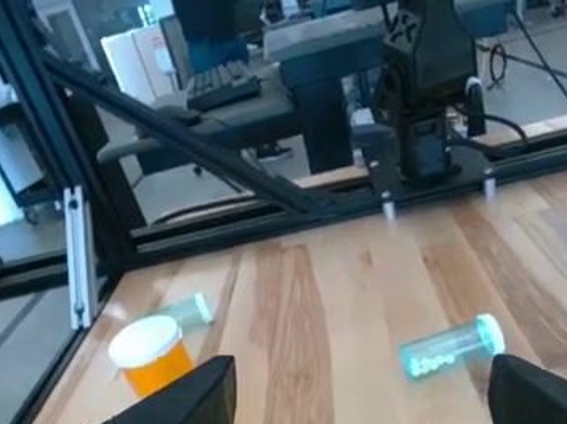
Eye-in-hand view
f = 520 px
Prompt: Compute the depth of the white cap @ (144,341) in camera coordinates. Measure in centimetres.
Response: About 32.4cm

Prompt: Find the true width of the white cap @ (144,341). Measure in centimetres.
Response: About 4.4cm

